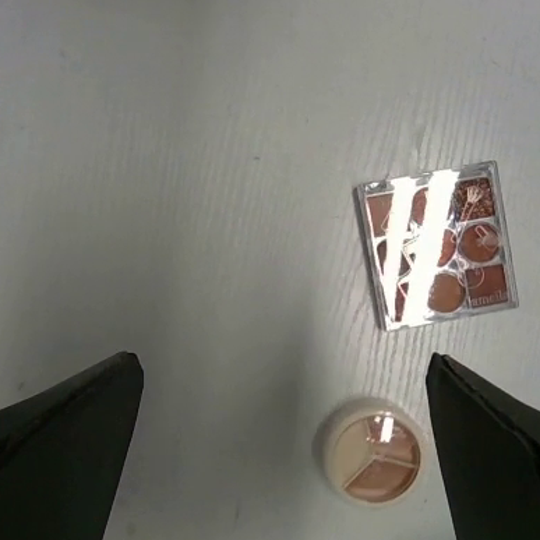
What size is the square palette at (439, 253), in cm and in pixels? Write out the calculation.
Actual size ≈ 7.1 cm
Endpoints: (425, 174), (451, 318)
Apparent size = √((451 − 425)² + (318 − 174)²) = 146 px
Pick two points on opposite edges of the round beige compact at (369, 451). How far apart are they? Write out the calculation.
Actual size ≈ 4.5 cm
Endpoints: (327, 441), (420, 464)
Apparent size = √((420 − 327)² + (464 − 441)²) = 96 px
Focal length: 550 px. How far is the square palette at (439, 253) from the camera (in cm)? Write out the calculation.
Distance from the camera = focal length × actual size ÷ apparent size = 550 × 7.1 ÷ 146 = 26.7 cm
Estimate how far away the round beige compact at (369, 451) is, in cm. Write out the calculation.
Distance from the camera = focal length × actual size ÷ apparent size = 550 × 4.5 ÷ 96 = 25.8 cm
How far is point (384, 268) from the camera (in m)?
0.263
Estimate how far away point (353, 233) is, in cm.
26.3
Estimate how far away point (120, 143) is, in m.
0.255
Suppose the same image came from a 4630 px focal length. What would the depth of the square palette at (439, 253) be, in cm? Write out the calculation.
Distance from the camera = focal length × actual size ÷ apparent size = 4630 × 7.1 ÷ 146 = 225.2 cm
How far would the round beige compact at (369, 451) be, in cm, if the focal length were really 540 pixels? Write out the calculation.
Distance from the camera = focal length × actual size ÷ apparent size = 540 × 4.5 ÷ 96 = 25.3 cm
